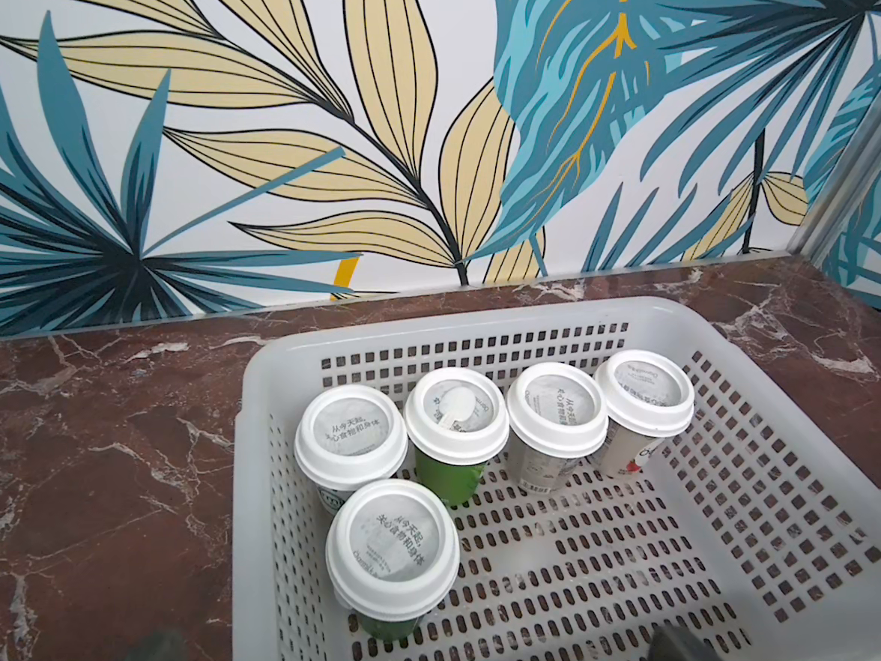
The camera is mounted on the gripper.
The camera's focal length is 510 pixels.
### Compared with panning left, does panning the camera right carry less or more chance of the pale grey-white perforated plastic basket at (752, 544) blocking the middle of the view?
more

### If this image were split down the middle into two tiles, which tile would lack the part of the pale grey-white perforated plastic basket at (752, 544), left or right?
left

